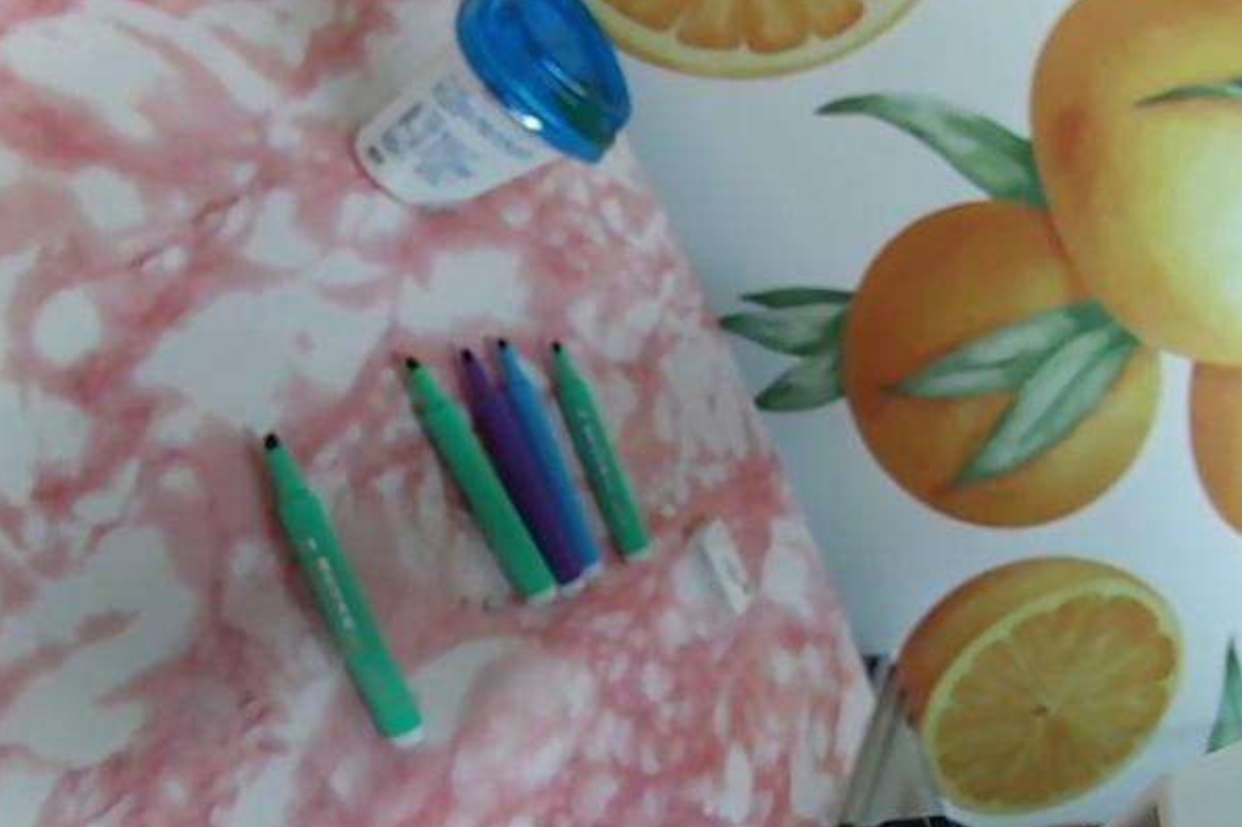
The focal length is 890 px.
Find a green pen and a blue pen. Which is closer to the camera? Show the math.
Green pen: pixel (374, 669), depth ~ 31.1 cm
Blue pen: pixel (517, 388), depth ~ 42.0 cm
Depths: 31.1 < 42.0
Closer to the camera: green pen
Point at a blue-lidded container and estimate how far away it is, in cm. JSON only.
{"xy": [524, 88], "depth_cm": 33.0}
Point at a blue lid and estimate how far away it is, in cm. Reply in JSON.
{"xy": [530, 36], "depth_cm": 33.2}
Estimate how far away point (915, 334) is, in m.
0.644
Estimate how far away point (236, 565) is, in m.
0.289
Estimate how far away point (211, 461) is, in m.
0.291
